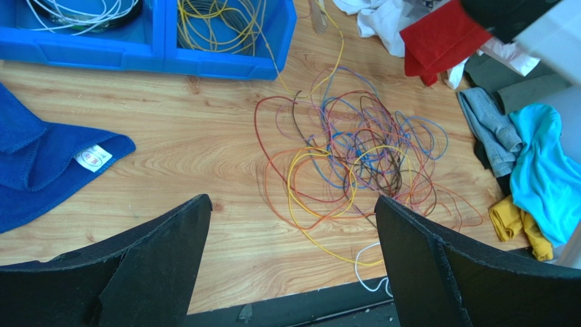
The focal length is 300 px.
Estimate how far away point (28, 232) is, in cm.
27.5
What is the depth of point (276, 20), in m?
0.392
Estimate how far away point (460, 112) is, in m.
0.689
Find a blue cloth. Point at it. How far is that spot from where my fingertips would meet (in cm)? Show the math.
Where the fingertips would meet: pixel (293, 204), depth: about 14.9 cm
Blue cloth: pixel (545, 177), depth: about 61.9 cm
Ahead = object depth - fingertip depth = 61.9 - 14.9 = 47.0 cm
Right of the fingertips: about 53.5 cm
Down from the fingertips: about 0.6 cm
Distance = sqrt(ahead^2 + right^2 + down^2) = sqrt(47.0^2 + 53.5^2 + 0.6^2) = 71.2 cm
